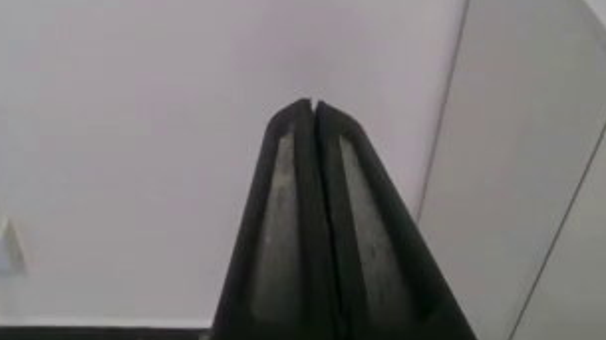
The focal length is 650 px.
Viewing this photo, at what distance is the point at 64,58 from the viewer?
0.59 m

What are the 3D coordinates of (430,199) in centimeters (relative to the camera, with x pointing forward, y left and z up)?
(69.5, -13.1, -3.1)

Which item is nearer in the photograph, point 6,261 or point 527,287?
point 527,287

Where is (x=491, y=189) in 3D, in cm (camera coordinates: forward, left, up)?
(52.6, -14.8, -1.5)

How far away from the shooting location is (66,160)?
66.9 centimetres

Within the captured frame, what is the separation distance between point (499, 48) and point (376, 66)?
0.15 meters

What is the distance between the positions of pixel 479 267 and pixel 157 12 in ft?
1.16

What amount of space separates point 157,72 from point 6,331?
464 mm

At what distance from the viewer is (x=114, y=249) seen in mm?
764

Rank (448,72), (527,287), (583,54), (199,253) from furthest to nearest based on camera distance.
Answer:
(199,253) > (448,72) > (527,287) > (583,54)

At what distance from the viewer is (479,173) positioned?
0.55 meters

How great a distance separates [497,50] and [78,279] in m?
0.57

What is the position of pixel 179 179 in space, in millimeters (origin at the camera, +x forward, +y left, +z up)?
(696, 135, -10)

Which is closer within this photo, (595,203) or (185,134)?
(595,203)

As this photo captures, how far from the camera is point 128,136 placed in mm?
653

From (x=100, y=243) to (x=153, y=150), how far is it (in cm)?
16.2

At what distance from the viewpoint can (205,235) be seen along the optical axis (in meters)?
0.76

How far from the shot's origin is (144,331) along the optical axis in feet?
2.81

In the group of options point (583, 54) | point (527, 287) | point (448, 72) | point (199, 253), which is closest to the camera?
point (583, 54)

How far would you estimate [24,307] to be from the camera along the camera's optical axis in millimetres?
825

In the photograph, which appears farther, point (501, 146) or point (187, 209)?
point (187, 209)

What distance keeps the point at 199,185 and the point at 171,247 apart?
0.351 ft

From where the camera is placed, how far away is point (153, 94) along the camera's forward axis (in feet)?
2.04
